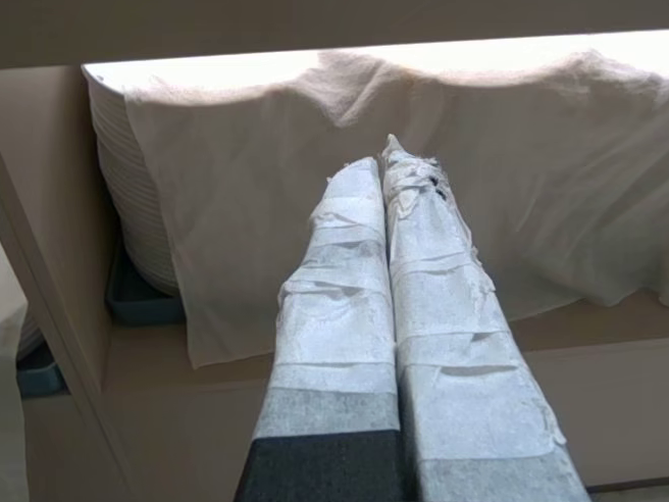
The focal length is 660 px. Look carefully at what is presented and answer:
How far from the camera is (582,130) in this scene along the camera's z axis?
2.059 ft

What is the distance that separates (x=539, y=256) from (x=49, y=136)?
511mm

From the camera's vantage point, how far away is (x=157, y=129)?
1.873 feet

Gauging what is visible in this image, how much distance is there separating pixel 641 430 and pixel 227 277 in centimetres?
58.0

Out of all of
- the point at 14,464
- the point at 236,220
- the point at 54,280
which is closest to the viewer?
the point at 54,280

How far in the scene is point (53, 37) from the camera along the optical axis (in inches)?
15.69

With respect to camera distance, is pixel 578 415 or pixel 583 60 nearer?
pixel 583 60

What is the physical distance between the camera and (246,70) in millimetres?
582

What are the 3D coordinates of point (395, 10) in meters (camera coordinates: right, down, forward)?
(0.039, -0.155, 0.412)

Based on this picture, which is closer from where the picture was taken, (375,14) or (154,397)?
(375,14)

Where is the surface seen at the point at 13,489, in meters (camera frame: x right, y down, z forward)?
(-0.350, 0.259, 0.718)

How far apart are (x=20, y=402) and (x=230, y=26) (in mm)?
476

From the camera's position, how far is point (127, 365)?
70.3 cm

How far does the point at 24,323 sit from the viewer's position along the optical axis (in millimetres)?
651

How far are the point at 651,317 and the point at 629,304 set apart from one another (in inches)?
1.03

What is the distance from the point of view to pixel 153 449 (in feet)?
2.49

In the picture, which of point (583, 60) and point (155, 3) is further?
point (583, 60)

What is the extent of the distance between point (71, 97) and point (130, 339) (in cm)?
27.1

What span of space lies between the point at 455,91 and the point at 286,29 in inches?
8.90

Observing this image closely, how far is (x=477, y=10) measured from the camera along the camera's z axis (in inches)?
16.48

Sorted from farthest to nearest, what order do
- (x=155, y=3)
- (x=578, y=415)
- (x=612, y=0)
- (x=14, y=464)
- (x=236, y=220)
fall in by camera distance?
(x=578, y=415) > (x=14, y=464) > (x=236, y=220) > (x=612, y=0) > (x=155, y=3)

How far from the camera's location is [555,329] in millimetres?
735

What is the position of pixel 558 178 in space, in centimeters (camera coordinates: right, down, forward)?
(23.0, -7.5, 66.9)
